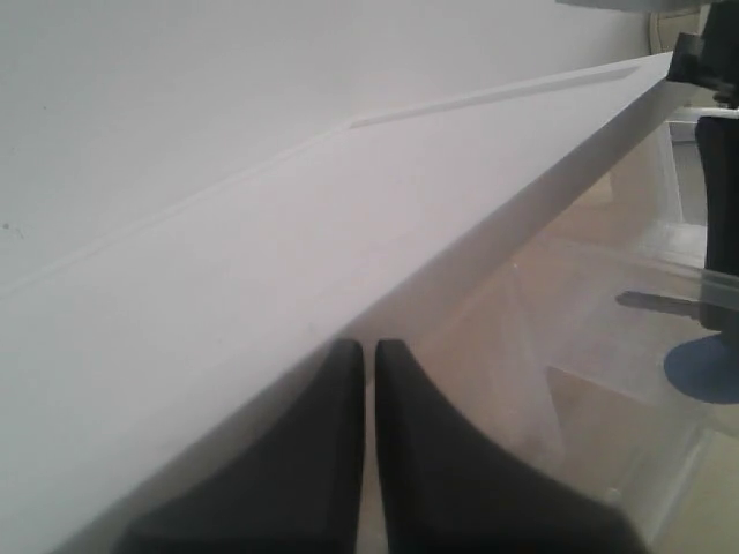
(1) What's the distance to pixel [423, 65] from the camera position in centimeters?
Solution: 47.5 cm
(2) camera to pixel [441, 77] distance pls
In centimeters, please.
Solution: 49.4 cm
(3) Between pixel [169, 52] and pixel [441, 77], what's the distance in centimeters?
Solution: 24.9 cm
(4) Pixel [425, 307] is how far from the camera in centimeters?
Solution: 14.6 cm
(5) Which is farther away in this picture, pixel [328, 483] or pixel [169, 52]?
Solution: pixel [169, 52]
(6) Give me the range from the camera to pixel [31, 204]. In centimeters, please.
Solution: 28.4 cm
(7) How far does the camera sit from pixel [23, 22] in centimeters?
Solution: 27.5 cm
